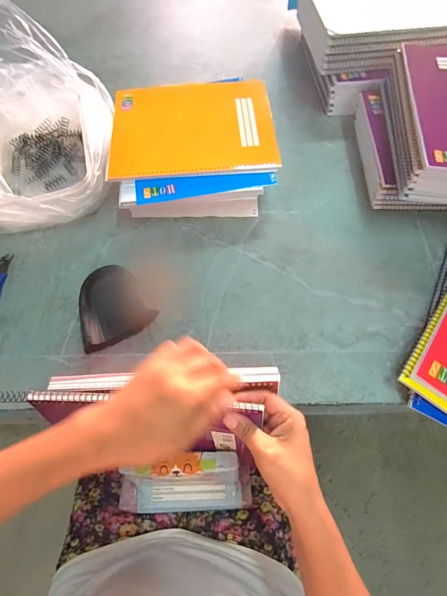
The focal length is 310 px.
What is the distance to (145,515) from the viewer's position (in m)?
0.459

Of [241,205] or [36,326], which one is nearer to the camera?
[36,326]

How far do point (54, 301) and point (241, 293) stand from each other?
0.869 feet

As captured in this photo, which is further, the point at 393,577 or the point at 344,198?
the point at 393,577

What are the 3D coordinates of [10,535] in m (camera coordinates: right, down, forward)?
(-0.723, 0.809, 1.070)

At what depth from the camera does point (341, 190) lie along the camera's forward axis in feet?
1.650

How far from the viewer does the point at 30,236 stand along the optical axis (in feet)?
1.601

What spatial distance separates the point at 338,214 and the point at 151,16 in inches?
29.40

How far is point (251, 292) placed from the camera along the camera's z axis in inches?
17.16

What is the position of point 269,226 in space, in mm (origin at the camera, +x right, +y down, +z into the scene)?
(72, -111, 486)

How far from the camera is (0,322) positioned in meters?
0.435

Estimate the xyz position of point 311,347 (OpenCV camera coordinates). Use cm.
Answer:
(11.3, 6.4, 40.1)

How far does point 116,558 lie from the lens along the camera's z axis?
40.1 centimetres

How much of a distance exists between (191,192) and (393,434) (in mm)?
1117

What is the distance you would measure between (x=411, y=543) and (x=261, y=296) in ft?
3.674

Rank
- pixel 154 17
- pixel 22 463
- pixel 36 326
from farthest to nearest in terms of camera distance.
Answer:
1. pixel 154 17
2. pixel 36 326
3. pixel 22 463

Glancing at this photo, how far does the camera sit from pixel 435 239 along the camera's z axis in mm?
469

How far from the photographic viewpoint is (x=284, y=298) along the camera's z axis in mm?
432

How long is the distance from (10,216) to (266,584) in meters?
0.587

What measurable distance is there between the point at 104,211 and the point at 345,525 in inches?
48.99

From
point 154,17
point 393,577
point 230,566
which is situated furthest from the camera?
point 393,577

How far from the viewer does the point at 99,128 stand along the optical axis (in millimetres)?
497

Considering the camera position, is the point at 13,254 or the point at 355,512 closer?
the point at 13,254
